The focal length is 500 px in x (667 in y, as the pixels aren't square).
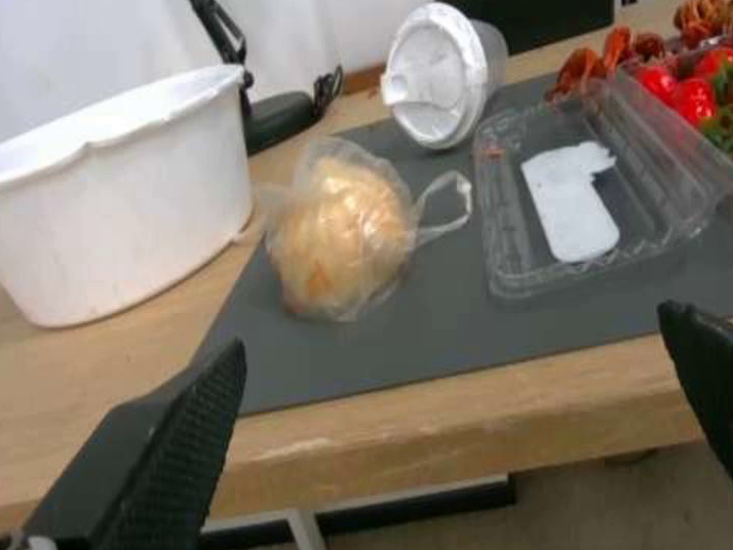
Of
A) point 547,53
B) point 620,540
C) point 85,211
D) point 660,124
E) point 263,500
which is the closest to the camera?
point 263,500

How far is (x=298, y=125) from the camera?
67.1cm

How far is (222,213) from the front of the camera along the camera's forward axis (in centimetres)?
40.8

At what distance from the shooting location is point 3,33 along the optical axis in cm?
87.2

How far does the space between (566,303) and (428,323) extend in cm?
6.7

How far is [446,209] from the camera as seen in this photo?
344 millimetres

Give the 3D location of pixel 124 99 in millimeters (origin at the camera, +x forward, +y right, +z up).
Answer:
(522, -239, 131)

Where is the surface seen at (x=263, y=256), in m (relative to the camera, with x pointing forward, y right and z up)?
(0.384, -0.076, 0.010)

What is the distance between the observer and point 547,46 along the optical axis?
659mm

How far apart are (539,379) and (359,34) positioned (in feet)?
2.106

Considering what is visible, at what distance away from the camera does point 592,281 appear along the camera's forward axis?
233mm

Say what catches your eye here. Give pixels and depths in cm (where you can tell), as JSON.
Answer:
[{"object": "clear white-lidded cup", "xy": [444, 74]}, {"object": "large white tub", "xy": [100, 197], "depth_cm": 34.2}, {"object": "clear clamshell tray", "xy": [582, 197]}]

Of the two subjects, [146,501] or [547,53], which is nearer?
[146,501]

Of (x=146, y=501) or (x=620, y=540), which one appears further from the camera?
(x=620, y=540)

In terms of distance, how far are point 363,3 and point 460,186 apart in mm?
495

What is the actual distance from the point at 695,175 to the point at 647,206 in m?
0.026

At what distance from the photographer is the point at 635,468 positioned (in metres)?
1.091

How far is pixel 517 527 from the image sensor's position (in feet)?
3.533
